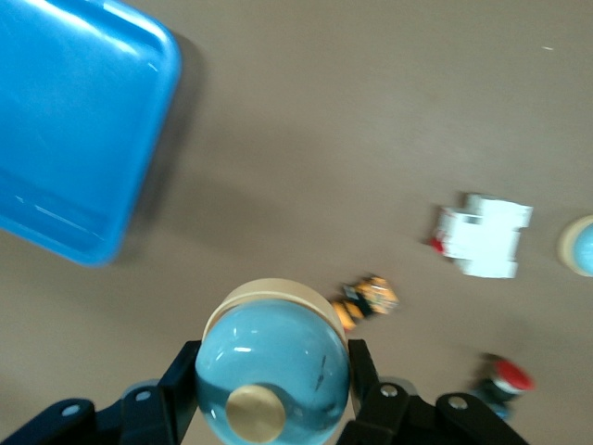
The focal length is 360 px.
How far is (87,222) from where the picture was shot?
1.328ft

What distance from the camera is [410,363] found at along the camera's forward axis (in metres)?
0.419

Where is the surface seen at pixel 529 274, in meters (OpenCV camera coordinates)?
(0.248, 0.055, 0.382)

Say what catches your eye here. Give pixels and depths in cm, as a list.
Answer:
- blue bell [272,373]: 11.7 cm

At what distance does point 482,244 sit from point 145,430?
1.100ft

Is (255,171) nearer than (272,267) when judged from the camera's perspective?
Yes

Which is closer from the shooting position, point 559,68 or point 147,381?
point 559,68

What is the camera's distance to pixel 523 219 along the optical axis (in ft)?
1.100

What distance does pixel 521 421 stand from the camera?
1.399 feet

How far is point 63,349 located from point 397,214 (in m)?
0.447

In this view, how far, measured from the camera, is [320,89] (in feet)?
1.161

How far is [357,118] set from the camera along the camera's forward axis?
1.174 ft

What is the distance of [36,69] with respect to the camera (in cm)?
36.7

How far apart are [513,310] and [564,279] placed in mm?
61

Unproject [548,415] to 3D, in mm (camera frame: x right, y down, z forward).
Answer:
(297, 227, 421)

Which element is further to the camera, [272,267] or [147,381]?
[147,381]

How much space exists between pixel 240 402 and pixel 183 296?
332mm

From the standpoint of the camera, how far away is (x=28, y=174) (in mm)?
397
